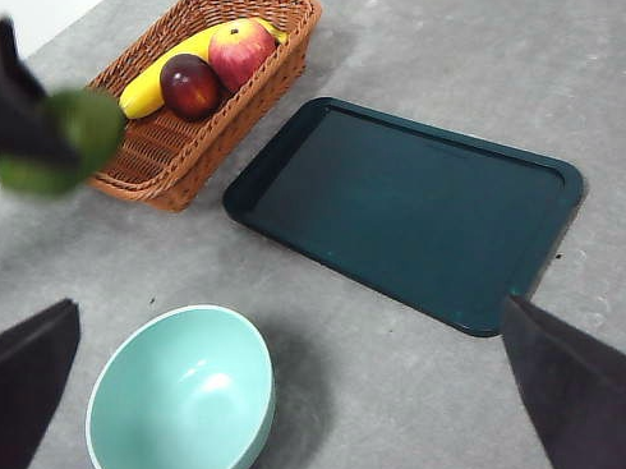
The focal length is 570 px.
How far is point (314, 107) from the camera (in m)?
0.577
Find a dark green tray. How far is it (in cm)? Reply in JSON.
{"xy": [446, 220], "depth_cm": 44.9}
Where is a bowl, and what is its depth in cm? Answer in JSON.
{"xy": [182, 401], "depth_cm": 40.1}
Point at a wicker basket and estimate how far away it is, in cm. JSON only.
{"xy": [139, 169], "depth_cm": 58.2}
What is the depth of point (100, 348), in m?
0.459
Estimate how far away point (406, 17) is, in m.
0.653
